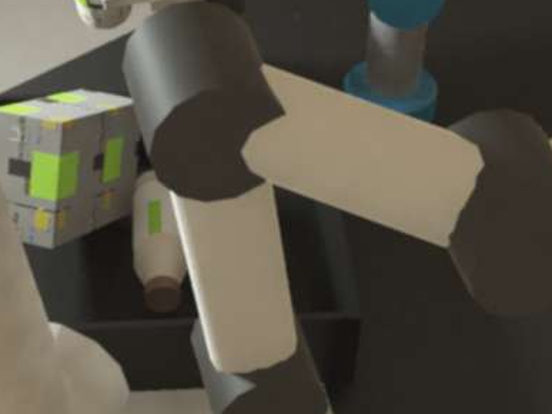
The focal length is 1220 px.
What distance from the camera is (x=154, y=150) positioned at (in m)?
0.617

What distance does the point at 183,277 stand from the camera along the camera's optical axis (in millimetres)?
1033

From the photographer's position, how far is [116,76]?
1285 mm

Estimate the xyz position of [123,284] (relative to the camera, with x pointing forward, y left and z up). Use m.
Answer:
(1.048, 0.131, -0.067)

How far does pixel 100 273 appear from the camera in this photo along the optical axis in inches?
41.62

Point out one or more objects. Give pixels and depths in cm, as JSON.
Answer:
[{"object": "bottle", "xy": [157, 244], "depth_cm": 101.9}, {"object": "box", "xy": [66, 163], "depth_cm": 96.4}]

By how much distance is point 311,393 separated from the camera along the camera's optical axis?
778mm

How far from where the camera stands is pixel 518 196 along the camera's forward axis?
600mm

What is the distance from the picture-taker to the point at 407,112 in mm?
1201

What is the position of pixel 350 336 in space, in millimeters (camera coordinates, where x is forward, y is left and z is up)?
(942, -57, -100)

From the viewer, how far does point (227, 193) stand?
25.54 inches
